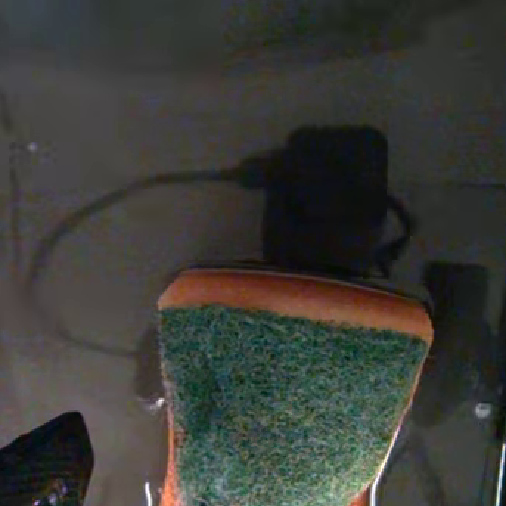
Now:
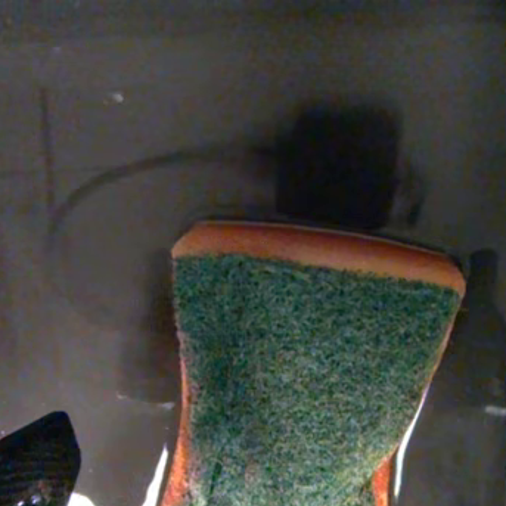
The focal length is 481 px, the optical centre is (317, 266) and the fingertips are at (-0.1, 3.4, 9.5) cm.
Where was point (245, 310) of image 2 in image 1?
[226, 358]
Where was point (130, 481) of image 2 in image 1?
out of view
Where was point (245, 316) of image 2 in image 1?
[226, 363]
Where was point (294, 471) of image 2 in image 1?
out of view
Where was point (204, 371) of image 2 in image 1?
[189, 415]
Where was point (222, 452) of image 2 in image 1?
[206, 491]
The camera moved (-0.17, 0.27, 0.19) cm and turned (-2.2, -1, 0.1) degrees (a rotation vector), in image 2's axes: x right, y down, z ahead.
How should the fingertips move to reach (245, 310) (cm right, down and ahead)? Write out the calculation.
In image 1: (226, 358)
Lens distortion: too large to triangulate
Depth ≈ 9.1 cm
Right of the camera = (x − centre x) × depth ÷ focal length = (245 − 317) × 9.1 ÷ 481 = -1.4 cm
Down from the camera = (y − centre y) × depth ÷ focal length = (310 − 266) × 9.1 ÷ 481 = 0.8 cm
From the fingertips = (right, down, depth) − fingertips = (-1.4, 0.8, 9.1) − (-0.1, 3.4, 9.5) = (-1.3, -2.6, -0.4) cm
Would closing now pinch that exact spot? no
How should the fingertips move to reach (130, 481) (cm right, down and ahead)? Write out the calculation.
In image 1: out of view, so can't triangulate
Depth ≈ 12.3 cm
Right of the camera = (x − centre x) × depth ÷ focal length = (130 − 317) × 12.3 ÷ 481 = -4.8 cm
Down from the camera = (y − centre y) × depth ÷ focal length = (481 − 266) × 12.3 ÷ 481 = 5.5 cm
From the fingertips = (right, down, depth) − fingertips = (-4.8, 5.5, 12.3) − (-0.1, 3.4, 9.5) = (-4.7, 2.1, 2.8) cm
Would closing now pinch that exact spot? no
